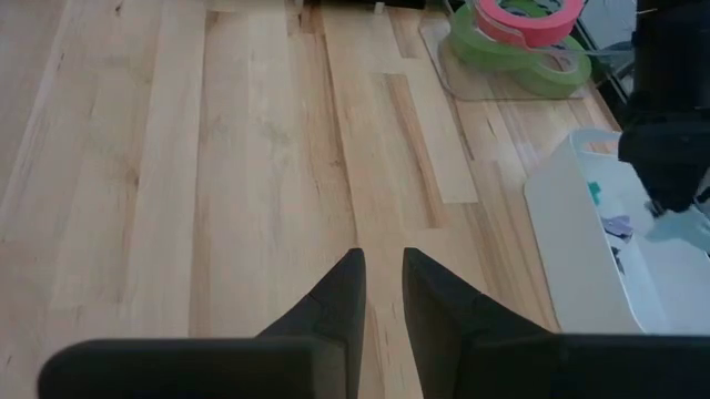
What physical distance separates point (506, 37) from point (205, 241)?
0.401 metres

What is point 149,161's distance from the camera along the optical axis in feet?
1.043

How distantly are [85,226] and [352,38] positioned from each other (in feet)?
1.153

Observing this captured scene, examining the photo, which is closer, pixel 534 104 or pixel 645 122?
pixel 645 122

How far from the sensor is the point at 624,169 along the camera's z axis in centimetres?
35.0

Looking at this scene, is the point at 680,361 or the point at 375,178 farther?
the point at 375,178

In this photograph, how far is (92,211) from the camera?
0.944 feet

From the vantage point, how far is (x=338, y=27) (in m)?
0.457

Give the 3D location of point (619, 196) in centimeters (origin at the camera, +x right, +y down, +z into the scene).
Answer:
(28.6, -0.5, 38.2)

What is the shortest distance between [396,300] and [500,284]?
104 mm

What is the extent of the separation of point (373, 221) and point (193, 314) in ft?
0.550

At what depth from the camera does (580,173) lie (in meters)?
0.315

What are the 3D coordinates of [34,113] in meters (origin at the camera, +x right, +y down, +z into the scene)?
(-0.281, -0.078, 0.316)

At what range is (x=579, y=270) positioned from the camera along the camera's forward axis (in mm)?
313

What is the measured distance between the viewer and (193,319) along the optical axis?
266 mm

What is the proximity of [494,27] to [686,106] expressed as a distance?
0.788 feet

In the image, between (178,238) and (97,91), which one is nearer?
(178,238)

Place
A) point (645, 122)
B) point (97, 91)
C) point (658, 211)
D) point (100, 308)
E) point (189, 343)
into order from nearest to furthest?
point (189, 343)
point (645, 122)
point (100, 308)
point (658, 211)
point (97, 91)

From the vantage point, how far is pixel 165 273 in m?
0.277

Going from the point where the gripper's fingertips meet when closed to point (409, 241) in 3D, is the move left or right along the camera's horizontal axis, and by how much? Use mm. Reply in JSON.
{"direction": "right", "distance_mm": 43}

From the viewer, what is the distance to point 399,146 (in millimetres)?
385

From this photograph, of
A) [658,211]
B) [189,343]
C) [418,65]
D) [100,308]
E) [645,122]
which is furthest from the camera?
[418,65]

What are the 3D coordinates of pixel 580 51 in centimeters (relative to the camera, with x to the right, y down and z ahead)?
(30.8, -20.2, 48.1)

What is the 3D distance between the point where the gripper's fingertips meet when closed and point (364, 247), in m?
0.214

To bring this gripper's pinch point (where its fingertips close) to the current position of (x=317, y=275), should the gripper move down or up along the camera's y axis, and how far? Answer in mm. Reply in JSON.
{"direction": "down", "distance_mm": 44}

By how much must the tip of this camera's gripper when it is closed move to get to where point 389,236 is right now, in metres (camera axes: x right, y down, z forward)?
(0.024, 0.014, 0.223)

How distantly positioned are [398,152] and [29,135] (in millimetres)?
334
